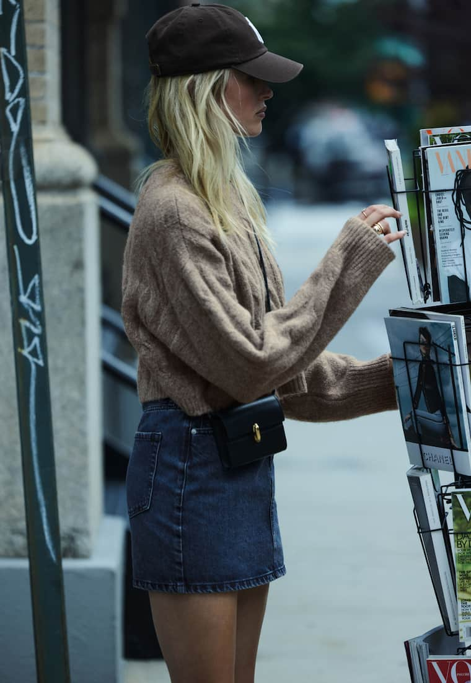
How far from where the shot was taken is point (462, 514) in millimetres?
2484

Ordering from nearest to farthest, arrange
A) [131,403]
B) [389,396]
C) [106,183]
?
1. [389,396]
2. [106,183]
3. [131,403]

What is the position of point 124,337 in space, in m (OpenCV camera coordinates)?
(-0.75, -0.03, 7.20)

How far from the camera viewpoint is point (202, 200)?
7.99ft

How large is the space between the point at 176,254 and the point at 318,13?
46.5 metres

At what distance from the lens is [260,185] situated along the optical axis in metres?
2.90

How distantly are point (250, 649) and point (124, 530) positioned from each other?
184 centimetres

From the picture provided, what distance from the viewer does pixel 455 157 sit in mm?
2482

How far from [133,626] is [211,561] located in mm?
2098

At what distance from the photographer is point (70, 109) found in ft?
24.3

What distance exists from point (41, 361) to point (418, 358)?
3.09 feet

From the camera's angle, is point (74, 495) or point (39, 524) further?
point (74, 495)

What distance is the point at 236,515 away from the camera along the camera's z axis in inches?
97.5

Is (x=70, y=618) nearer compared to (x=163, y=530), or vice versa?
(x=163, y=530)

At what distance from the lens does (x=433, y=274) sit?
254 centimetres

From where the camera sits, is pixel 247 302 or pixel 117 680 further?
pixel 117 680

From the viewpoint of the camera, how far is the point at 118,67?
1297cm

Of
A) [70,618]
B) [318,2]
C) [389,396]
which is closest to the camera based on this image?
[389,396]

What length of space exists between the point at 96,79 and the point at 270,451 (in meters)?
10.0

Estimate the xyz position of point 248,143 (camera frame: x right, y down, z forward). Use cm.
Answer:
(3, -51, 274)

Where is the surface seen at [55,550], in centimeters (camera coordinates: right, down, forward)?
(-45, 53, 270)

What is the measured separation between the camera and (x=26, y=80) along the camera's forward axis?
2666 mm

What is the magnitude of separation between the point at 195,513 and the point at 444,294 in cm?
78
